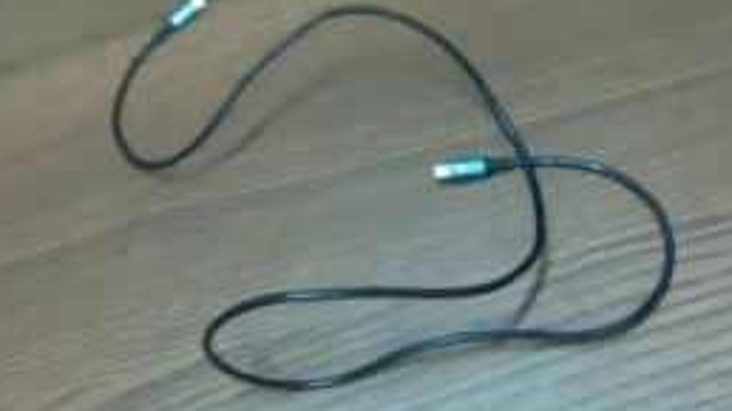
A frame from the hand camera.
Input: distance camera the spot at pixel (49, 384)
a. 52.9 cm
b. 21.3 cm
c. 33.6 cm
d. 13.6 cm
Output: a
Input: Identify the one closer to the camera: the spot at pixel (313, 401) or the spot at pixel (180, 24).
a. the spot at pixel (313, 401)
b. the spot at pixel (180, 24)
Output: a
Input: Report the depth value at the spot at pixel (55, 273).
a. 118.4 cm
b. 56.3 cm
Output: b
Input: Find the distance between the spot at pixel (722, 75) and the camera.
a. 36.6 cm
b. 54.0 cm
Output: b
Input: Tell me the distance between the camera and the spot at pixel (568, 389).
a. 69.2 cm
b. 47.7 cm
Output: b
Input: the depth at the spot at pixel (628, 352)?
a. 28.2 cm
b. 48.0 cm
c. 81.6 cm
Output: b
